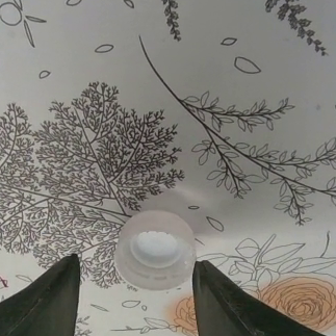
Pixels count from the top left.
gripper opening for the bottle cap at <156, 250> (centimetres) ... 3
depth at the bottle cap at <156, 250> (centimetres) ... 16
